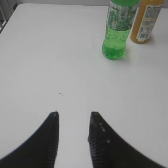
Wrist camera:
Identify whether the green bottle at (117, 30) is left or right of the gripper in the image. Tell me briefly.
Right, no doubt.
you need to point at the green bottle at (117, 30) - up or down in your camera picture? Answer in a sentence.
Shift up, then it points at the green bottle at (117, 30).
Compute the depth of the green bottle at (117, 30) in camera coordinates. Tell me briefly.
38.8cm.
